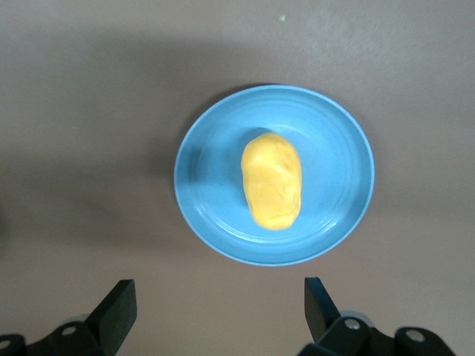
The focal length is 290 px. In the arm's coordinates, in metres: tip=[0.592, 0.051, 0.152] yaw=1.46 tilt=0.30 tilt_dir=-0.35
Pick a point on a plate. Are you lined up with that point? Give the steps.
Plate: at (330, 142)
Where the gripper would land: (237, 179)
Gap right in the picture ≈ 0.091 m
Gap up in the picture ≈ 0.039 m
Picture right, in the arm's axes = (cos(yaw), sin(yaw)) = (cos(1.46), sin(1.46)) = (0.111, 0.994)
Picture up, in the arm's axes = (-sin(yaw), cos(yaw)) = (-0.994, 0.111)
Move = gap right × picture right + gap up × picture up = 0.091 × (0.111, 0.994) + 0.039 × (-0.994, 0.111) = (-0.029, 0.095) m
Target = tip + move = (0.592, 0.051) + (-0.029, 0.095) = (0.563, 0.146) m
Length of the move = √((-0.029)² + 0.095²) = 0.099 m
Lined up (within 0.02 m)? 0.099 ≥ 0.02, so no
